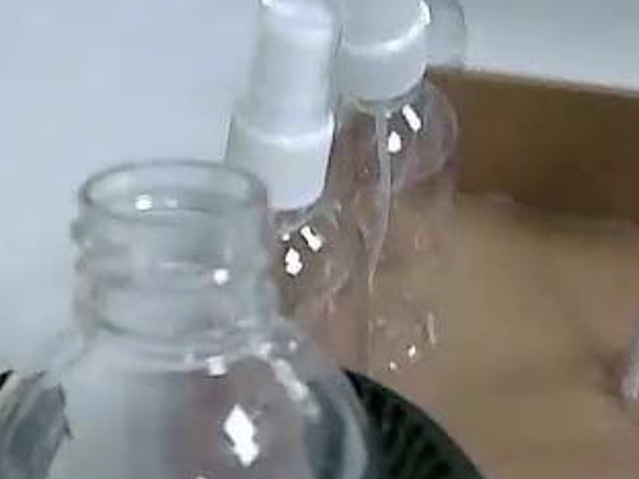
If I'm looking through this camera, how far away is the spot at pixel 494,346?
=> Approximately 13.3 inches.
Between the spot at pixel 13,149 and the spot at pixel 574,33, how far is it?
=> Approximately 11.2 inches.
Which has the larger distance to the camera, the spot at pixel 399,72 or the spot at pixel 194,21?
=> The spot at pixel 194,21.
